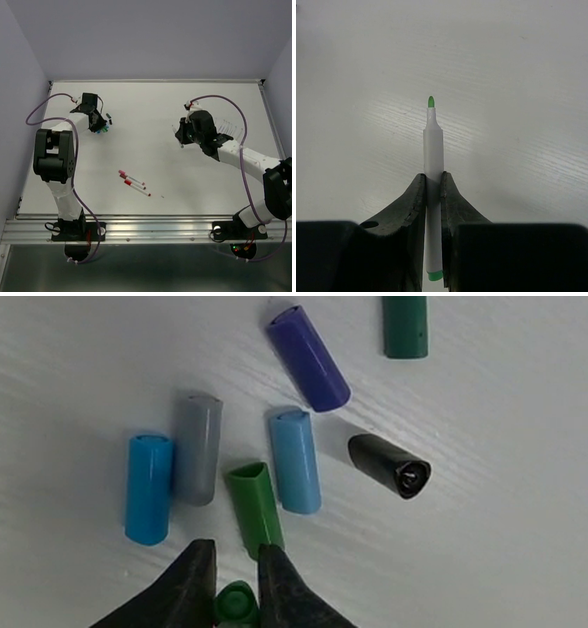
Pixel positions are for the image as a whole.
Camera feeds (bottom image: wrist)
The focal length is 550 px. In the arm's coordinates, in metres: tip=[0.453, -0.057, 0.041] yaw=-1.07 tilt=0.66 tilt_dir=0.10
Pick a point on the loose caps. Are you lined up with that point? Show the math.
Loose caps: at (294, 459)
Going straight down, the gripper lands at: (217, 523)
Error right in the picture ≈ 0.023 m
Error up in the picture ≈ 0.021 m
Picture right, in the arm's axes = (cos(yaw), sin(yaw)) = (cos(-1.07), sin(-1.07)) = (0.480, -0.877)
Picture up, in the arm's axes = (-sin(yaw), cos(yaw)) = (0.877, 0.480)
Move = error right * picture right + error up * picture up = 0.023 * (0.480, -0.877) + 0.021 * (0.877, 0.480) = (0.029, -0.010) m
Goal = tip + move = (0.453, -0.057) + (0.029, -0.010) = (0.482, -0.067) m
Length of the move = sqrt(0.029^2 + (-0.010)^2) = 0.031 m
Lined up (within 0.02 m)? 0.031 >= 0.02, so no
